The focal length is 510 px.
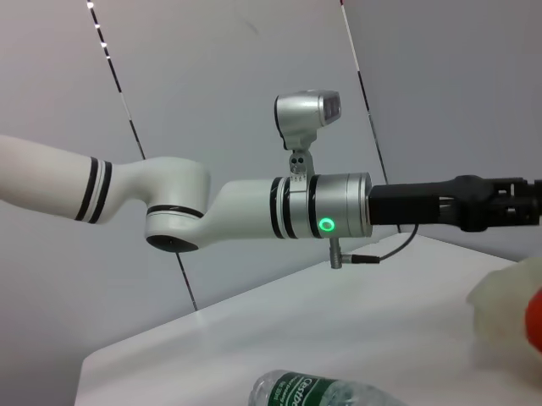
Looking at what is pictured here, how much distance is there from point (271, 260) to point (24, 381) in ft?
1.442

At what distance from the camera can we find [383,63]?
2.790 ft

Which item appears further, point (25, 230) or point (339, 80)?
point (339, 80)

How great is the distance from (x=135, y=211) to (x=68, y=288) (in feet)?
0.523

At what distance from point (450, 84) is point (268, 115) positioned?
30.4cm

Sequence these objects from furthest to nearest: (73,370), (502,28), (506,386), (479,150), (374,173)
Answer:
1. (374,173)
2. (73,370)
3. (479,150)
4. (502,28)
5. (506,386)

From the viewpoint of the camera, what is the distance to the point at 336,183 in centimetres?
46.3

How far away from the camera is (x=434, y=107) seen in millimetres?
768

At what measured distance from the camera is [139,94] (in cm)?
81.4

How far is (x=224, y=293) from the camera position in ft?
2.966

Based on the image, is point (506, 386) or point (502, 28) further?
point (502, 28)

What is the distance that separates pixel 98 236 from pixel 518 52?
25.50 inches

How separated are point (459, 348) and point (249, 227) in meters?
0.258

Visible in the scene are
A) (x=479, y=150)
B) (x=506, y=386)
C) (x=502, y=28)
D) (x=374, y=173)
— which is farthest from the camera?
(x=374, y=173)

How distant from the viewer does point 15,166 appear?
486mm

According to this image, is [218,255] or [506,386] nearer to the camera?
[506,386]

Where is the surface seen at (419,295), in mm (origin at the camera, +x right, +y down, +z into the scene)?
(192, 123, 694)

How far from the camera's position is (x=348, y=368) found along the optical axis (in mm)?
564

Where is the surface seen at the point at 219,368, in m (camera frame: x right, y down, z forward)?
(-0.072, 0.208, 0.652)

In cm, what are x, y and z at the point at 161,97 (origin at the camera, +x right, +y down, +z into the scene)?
(-18.5, -17.1, 82.5)

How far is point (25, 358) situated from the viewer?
81.0 centimetres

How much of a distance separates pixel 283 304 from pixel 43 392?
0.407 metres

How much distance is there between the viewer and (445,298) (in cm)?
66.5
